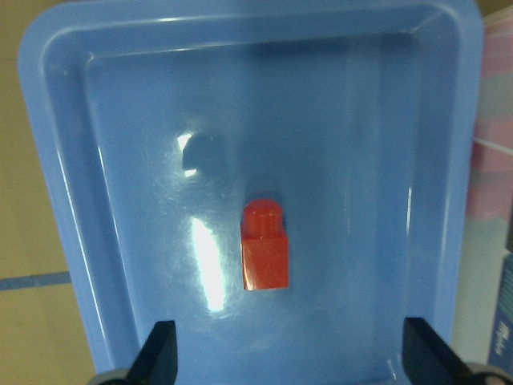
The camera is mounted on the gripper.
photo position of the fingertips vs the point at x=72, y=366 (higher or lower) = higher
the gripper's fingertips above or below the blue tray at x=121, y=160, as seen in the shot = below
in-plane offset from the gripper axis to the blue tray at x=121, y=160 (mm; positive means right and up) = [-104, 69]
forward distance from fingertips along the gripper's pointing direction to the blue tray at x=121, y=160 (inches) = 4
